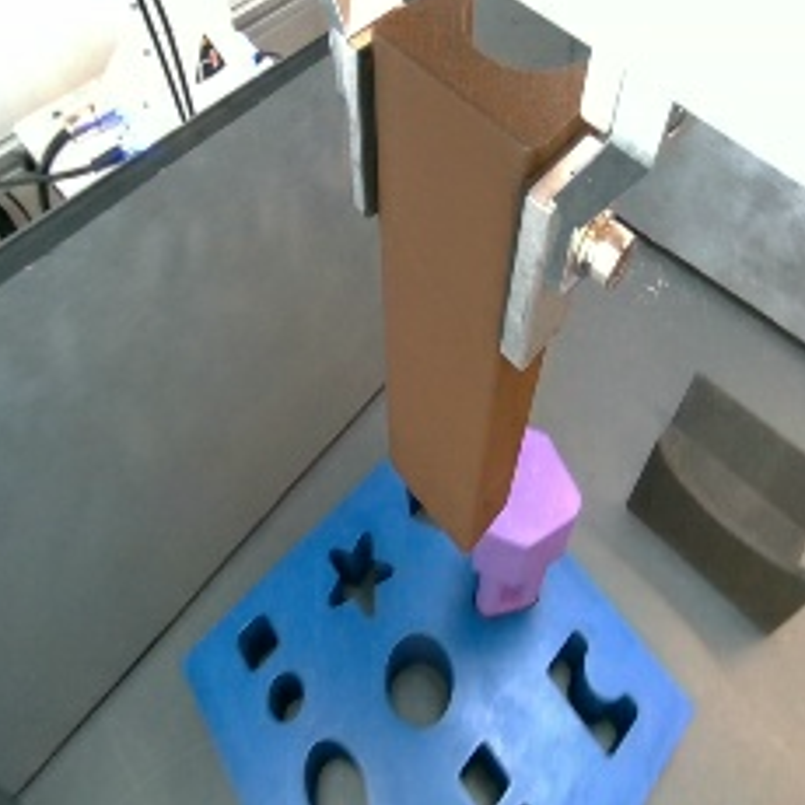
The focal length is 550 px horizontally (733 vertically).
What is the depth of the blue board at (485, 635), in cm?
35.6
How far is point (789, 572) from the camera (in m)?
0.36
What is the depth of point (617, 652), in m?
0.35
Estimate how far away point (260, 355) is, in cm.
43.6
